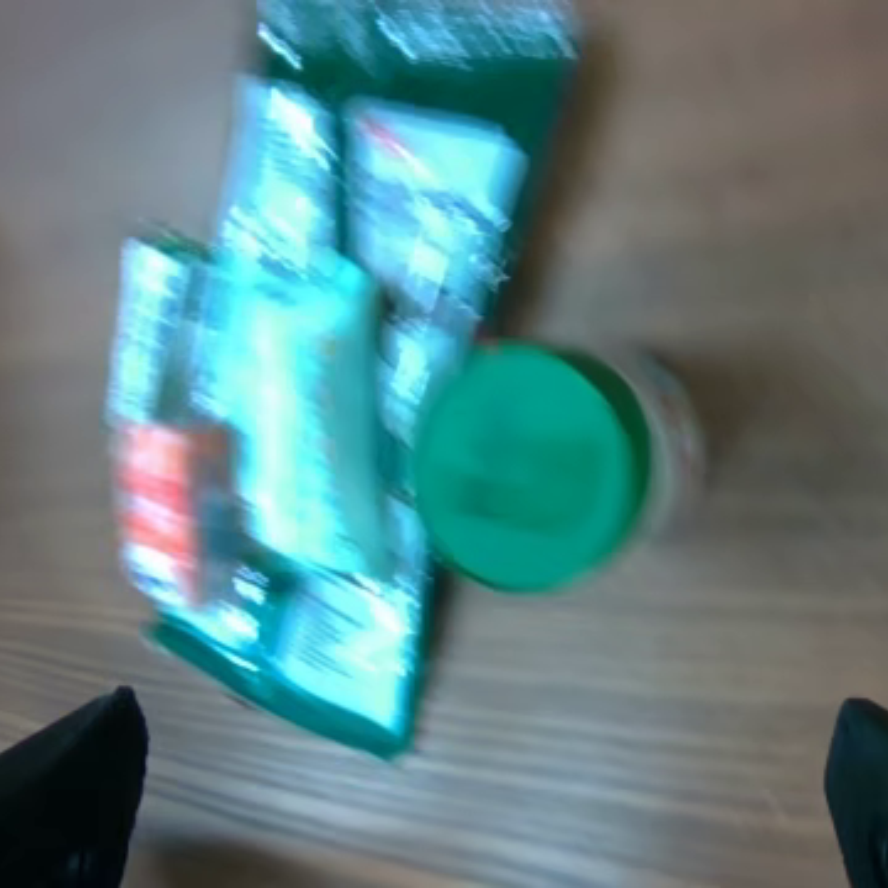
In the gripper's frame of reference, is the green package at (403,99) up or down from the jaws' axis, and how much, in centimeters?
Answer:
You'd move 6.4 centimeters up.
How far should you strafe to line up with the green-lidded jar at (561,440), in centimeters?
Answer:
About 1.8 centimeters to the right.
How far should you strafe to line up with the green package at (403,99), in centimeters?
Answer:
About 3.0 centimeters to the left.
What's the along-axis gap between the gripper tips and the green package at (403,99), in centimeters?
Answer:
22.7 centimeters forward.
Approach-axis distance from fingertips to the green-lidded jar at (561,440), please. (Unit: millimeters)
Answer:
Close to 111 millimeters.
